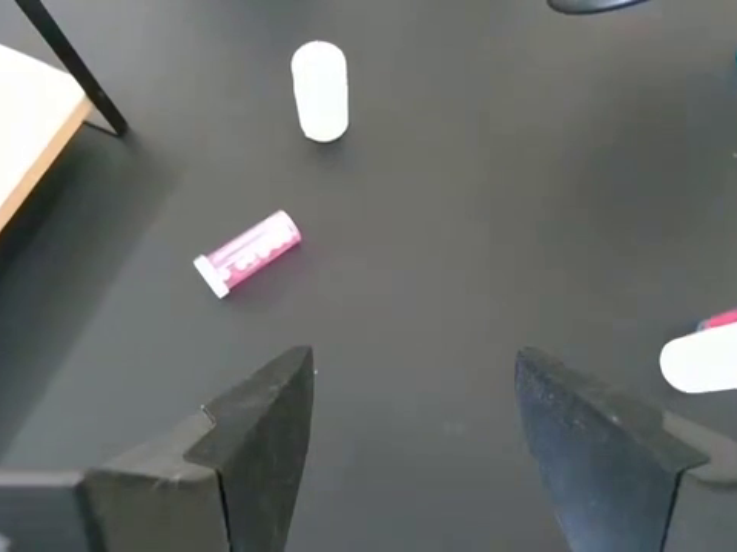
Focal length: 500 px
1. Distance of the spot at pixel [224, 347] from the lens, in cm? Answer in a sentence.
The distance from the camera to the spot at pixel [224, 347] is 30.0 cm.
2. Can you tell me whether the spot at pixel [249, 476] or the spot at pixel [180, 404] is closer to the camera? Answer in a sentence.
The nearer to the camera, of the spot at pixel [249, 476] and the spot at pixel [180, 404], is the spot at pixel [249, 476].
3. Which has the larger distance to the camera, the spot at pixel [240, 445] or the spot at pixel [369, 259]? Answer in a sentence.
Comparing the spot at pixel [240, 445] with the spot at pixel [369, 259], the object at greater depth is the spot at pixel [369, 259].
4. From the camera's point of view, is the spot at pixel [410, 298] more than 23 cm away? Reply YES or NO.
YES
5. If I'm looking through this camera, how far away is the spot at pixel [137, 325], in cm? Answer in a sentence.
The scene depth at the spot at pixel [137, 325] is 30.2 cm.
6. Next, the distance between the spot at pixel [240, 445] and the spot at pixel [180, 404]. [cm] Answer in a sentence.
Measured point to point, the spot at pixel [240, 445] and the spot at pixel [180, 404] are 24.9 cm apart.
